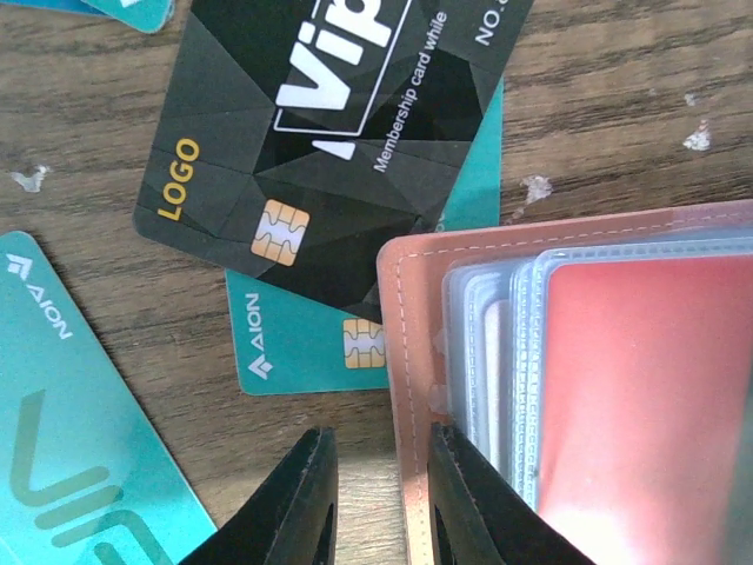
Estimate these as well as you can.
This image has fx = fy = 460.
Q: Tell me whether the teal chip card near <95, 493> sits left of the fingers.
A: Yes
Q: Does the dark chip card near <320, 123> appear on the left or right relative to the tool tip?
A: The dark chip card near <320, 123>? left.
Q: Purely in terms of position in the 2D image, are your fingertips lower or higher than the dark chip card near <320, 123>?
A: In the 2D image, the fingertips appear lower than the dark chip card near <320, 123>.
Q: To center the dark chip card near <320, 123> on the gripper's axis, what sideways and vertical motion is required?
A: The gripper should go 12 mm to the left and 63 mm up.
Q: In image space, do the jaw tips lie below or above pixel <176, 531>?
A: The jaw tips appear above pixel <176, 531> in the 2D image.
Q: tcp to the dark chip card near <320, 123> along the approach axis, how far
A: Roughly 16 mm.
